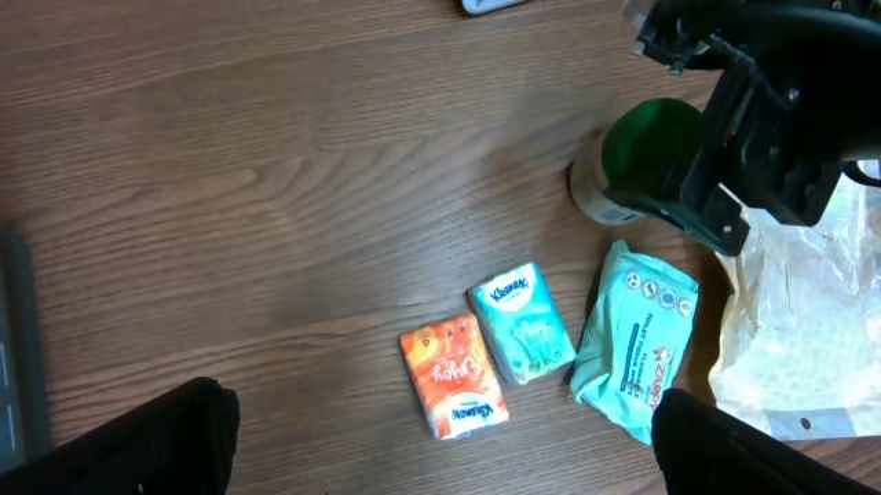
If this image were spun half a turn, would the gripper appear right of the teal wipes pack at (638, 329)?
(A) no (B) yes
B
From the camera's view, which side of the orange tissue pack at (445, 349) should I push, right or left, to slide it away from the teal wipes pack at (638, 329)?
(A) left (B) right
B
